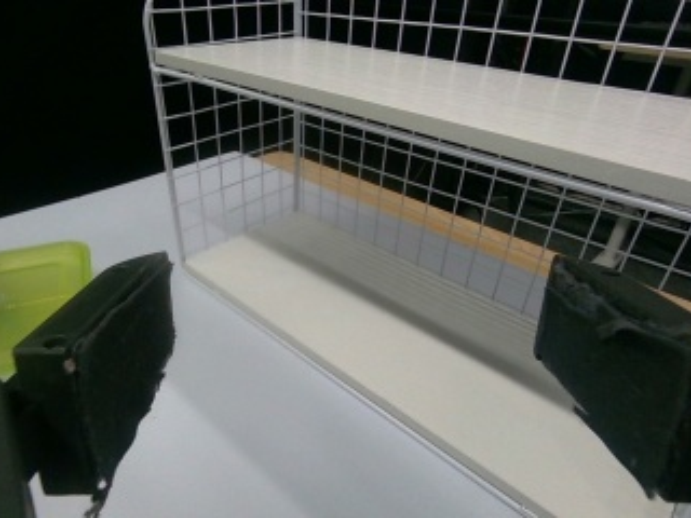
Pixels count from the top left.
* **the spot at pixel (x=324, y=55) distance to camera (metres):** 0.366
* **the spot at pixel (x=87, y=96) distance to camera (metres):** 0.754
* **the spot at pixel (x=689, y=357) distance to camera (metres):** 0.064
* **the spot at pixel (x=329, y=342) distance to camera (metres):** 0.356
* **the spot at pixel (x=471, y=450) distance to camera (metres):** 0.287
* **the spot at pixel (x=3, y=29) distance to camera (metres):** 0.637
